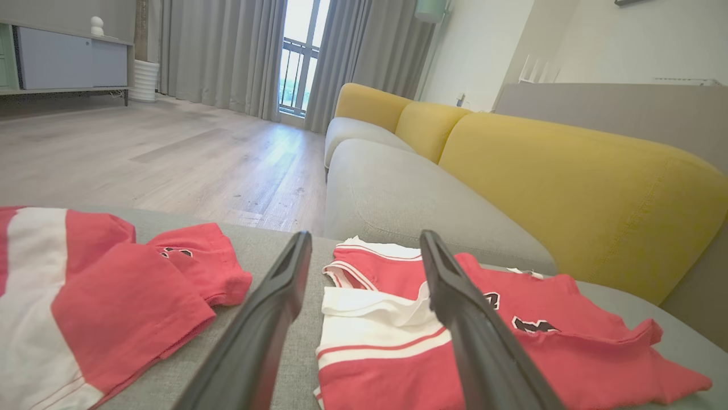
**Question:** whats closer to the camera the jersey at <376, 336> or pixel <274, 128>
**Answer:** the jersey at <376, 336>

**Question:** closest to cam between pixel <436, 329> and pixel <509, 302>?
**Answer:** pixel <436, 329>

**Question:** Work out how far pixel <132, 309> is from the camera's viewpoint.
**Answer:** 17.4 cm

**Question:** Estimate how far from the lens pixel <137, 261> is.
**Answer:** 18.7 cm

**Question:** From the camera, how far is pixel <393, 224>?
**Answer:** 59.9 cm

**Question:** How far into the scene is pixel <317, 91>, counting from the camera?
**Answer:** 333.8 cm

